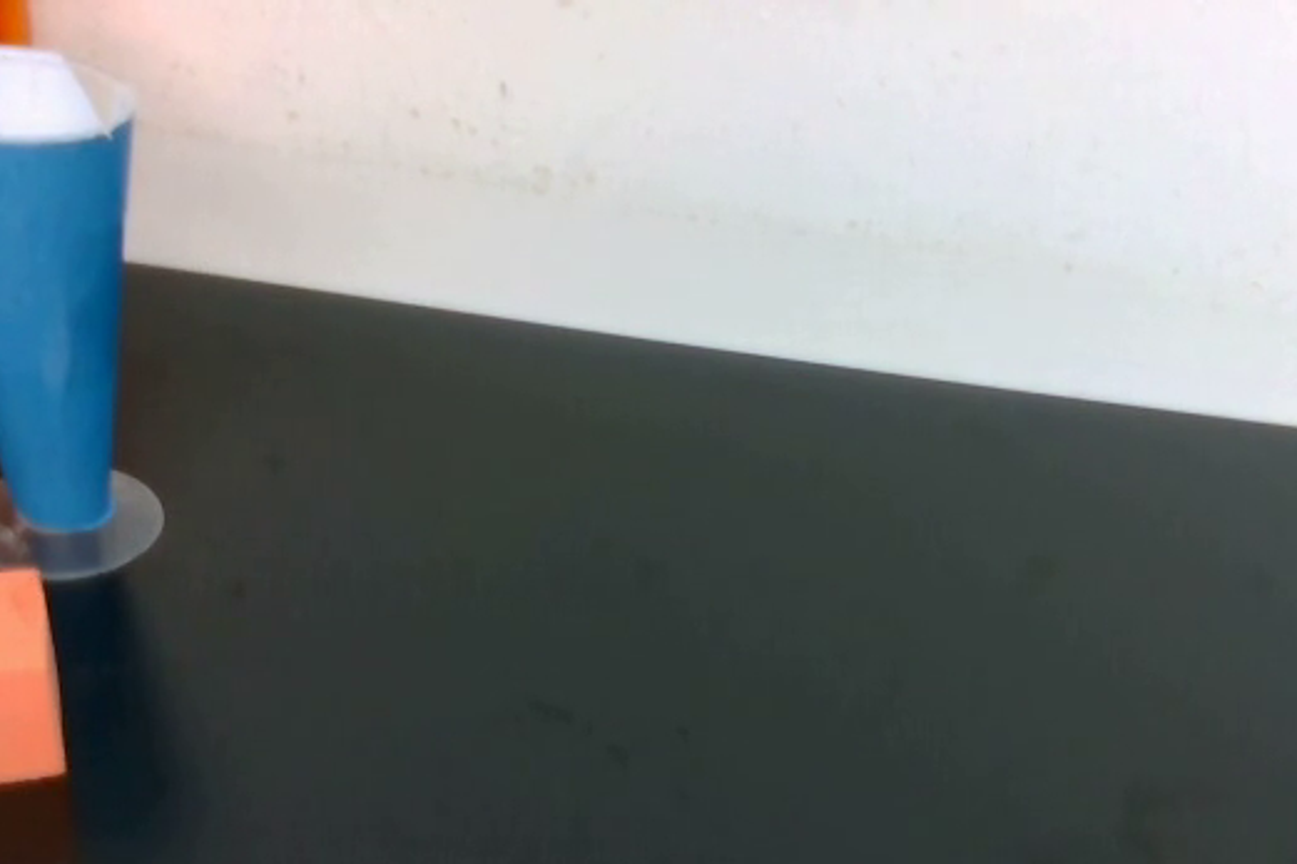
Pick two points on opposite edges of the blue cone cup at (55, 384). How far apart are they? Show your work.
Actual size ≈ 14.1 cm
Edges: (36, 51), (66, 576)
Size in pixels = √((66 - 36)² + (576 - 51)²) = 526 px
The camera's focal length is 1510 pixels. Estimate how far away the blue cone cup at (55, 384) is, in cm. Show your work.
Depth = focal length · actual size / size in pixels = 1510 · 14.1 / 526 = 40.5 cm
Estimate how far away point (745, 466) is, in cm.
53.6
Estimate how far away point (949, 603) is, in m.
0.499
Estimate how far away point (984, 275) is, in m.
0.581
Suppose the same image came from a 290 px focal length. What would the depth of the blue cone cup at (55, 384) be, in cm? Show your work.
Depth = focal length · actual size / size in pixels = 290 · 14.1 / 526 = 7.8 cm
